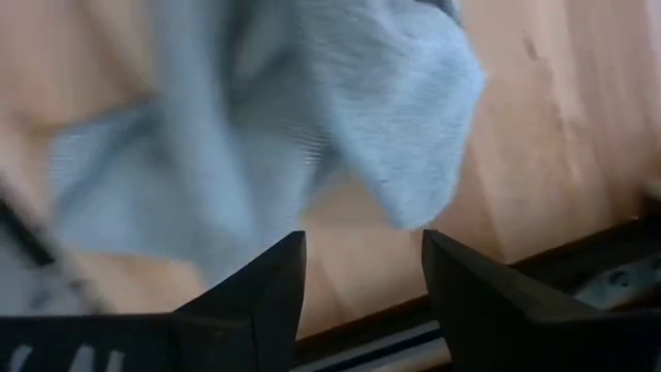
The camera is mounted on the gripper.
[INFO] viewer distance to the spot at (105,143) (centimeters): 16.8
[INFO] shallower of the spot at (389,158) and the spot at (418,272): spot at (389,158)
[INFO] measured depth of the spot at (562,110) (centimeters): 16.3
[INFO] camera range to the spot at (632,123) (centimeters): 16.5
